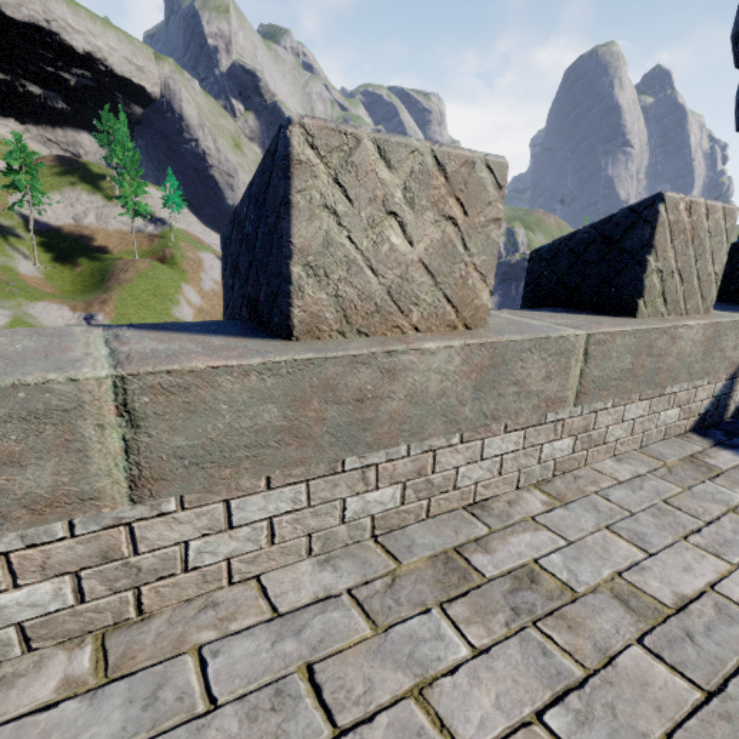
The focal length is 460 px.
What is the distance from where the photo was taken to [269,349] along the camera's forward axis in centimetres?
206

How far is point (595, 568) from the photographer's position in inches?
89.6

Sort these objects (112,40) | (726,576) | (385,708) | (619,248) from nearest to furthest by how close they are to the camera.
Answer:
1. (385,708)
2. (726,576)
3. (619,248)
4. (112,40)

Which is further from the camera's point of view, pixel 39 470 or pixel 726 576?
pixel 726 576

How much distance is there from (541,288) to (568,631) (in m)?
3.34

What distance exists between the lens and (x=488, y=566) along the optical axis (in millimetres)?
2272

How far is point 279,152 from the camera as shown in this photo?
80.9 inches

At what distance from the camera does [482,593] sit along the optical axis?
2.10 metres

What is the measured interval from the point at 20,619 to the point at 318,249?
6.12 ft

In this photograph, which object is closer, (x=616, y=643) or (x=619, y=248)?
(x=616, y=643)

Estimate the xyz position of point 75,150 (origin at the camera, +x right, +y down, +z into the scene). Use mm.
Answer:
(-44417, -33042, 72202)

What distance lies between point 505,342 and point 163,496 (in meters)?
1.88

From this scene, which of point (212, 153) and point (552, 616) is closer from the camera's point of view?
point (552, 616)

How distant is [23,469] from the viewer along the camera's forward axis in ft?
5.13

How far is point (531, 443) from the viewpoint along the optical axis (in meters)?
2.98

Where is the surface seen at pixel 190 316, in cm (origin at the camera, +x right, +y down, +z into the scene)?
(-2122, -627, 5578)

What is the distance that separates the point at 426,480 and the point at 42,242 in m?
70.3

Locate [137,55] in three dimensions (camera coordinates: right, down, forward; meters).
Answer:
(-35.36, -48.20, 73.30)

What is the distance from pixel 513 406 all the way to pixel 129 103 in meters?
91.3

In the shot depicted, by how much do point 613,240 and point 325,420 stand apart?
3123 mm

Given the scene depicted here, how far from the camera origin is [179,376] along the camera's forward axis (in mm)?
1739

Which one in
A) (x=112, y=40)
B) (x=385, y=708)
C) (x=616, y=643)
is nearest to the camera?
(x=385, y=708)

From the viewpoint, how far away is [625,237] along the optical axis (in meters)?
3.73
